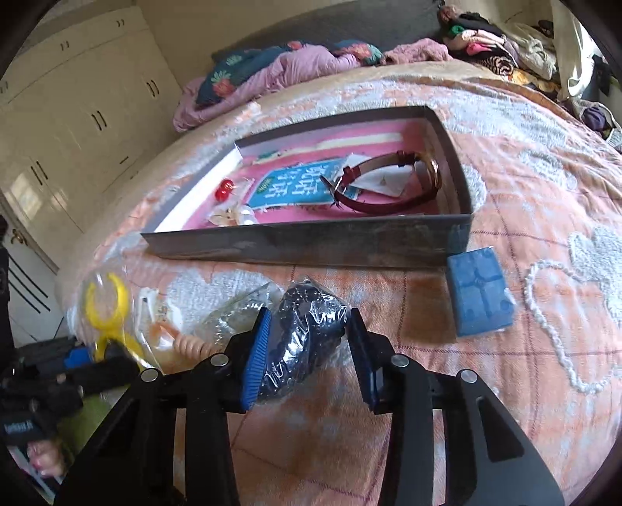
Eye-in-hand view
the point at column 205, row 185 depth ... 0.308m.
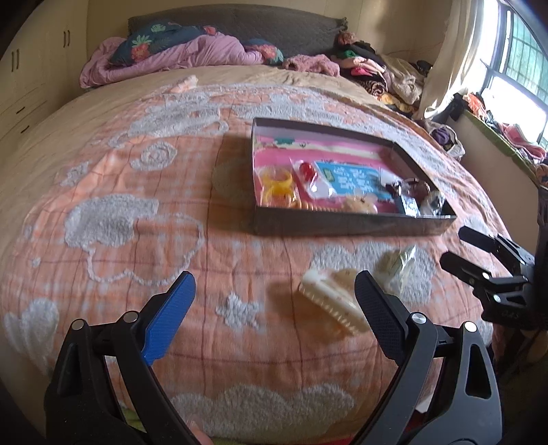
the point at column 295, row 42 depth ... 1.425m.
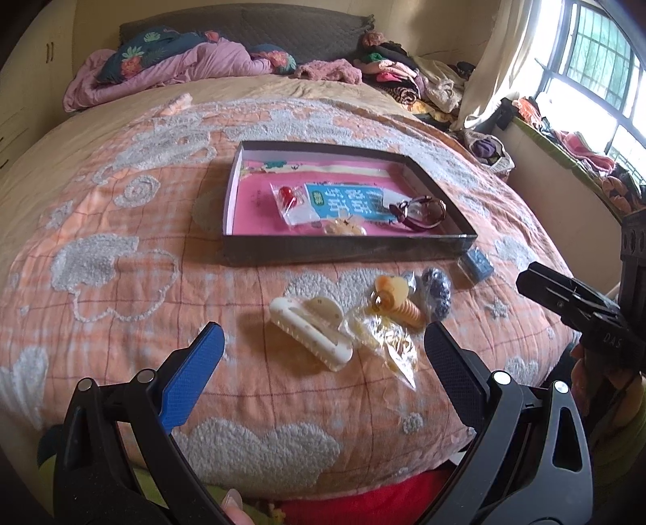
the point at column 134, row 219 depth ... 0.251m.
